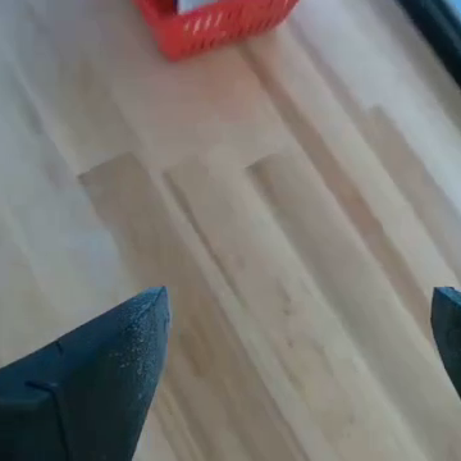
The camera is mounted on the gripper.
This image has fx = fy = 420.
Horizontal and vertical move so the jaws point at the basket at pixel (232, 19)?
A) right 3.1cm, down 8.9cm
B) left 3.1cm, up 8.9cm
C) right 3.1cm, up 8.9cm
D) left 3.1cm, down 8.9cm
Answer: B) left 3.1cm, up 8.9cm
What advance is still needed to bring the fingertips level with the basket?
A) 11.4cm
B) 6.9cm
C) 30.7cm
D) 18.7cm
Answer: D) 18.7cm
